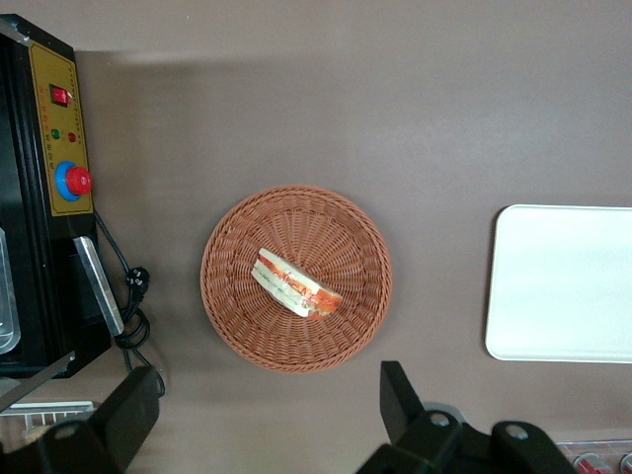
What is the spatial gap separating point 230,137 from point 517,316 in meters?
0.562

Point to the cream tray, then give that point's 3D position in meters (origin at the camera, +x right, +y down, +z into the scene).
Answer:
(563, 282), at (0.410, 0.069, 0.637)

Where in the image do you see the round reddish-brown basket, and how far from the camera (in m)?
(236, 326), 0.615 m

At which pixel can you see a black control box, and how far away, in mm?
(60, 177), 533 mm

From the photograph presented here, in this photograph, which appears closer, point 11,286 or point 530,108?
point 11,286

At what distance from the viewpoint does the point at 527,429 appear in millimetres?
99

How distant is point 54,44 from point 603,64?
0.822 metres

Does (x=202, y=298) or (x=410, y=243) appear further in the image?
(x=410, y=243)

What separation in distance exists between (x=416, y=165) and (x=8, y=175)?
0.568 m

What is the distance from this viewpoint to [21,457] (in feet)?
0.323

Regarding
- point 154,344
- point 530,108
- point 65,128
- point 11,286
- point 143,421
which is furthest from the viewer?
point 154,344

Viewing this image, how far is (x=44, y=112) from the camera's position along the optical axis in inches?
20.26

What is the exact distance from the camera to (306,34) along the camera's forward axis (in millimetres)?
592

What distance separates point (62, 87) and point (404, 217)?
55.1 cm

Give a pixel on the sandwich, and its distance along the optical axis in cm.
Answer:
(293, 284), 54.7 cm

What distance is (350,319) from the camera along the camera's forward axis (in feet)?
2.059

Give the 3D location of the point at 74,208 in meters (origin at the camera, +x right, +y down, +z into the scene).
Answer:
(-0.363, -0.049, 0.566)

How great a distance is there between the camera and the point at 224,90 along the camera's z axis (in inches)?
23.73

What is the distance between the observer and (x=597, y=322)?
647mm

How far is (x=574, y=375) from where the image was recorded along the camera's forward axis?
66.1 cm

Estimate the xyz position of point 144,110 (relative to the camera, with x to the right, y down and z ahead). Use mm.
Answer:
(-277, -210, 607)
